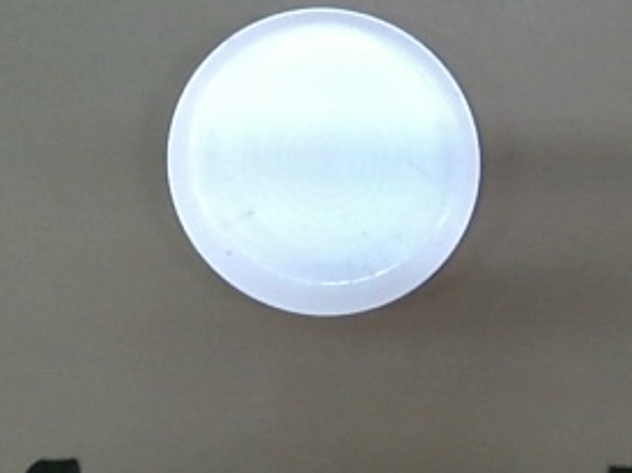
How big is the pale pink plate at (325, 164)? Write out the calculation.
True span: about 18.5 cm
Opposite edges: (212, 51), (433, 272)
Span in the image = sqrt((433 - 212)^2 + (272 - 51)^2) = 313 px
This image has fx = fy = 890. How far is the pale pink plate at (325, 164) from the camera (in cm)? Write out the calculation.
Distance from the camera = focal length * true span / span in the image = 890 * 18.5 / 313 = 52.6 cm
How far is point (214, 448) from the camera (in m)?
0.58
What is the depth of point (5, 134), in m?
0.54
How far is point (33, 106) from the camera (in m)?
0.54
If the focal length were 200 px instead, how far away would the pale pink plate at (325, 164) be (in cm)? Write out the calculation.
Distance from the camera = focal length * true span / span in the image = 200 * 18.5 / 313 = 11.8 cm
